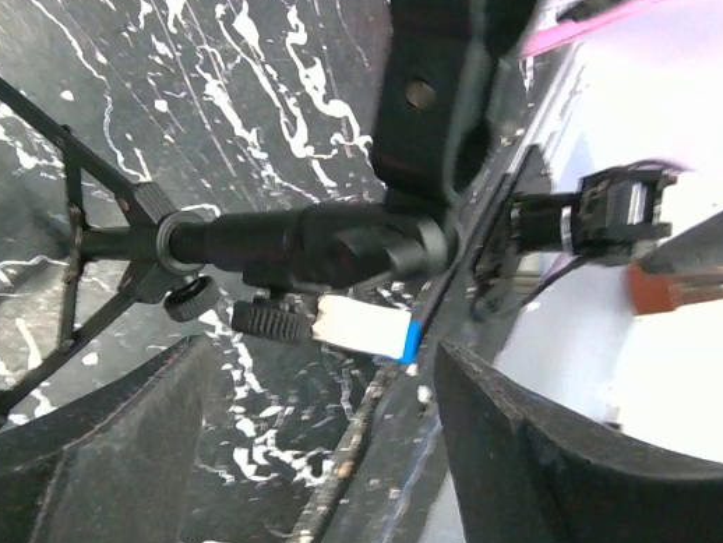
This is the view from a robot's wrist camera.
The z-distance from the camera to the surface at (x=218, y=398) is 31.9 centimeters.
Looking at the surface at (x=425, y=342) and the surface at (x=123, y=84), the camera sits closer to the surface at (x=123, y=84).
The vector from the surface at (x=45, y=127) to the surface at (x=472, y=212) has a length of 40.6 centimeters.
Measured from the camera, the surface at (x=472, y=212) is 54.2 centimeters away.
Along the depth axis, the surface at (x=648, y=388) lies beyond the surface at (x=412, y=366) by 47.4 centimeters.
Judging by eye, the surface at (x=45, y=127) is 21.1 centimeters from the camera.
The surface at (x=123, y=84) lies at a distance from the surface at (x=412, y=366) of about 31.7 centimeters.
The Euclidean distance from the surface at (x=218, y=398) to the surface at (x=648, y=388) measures 86.1 centimeters.
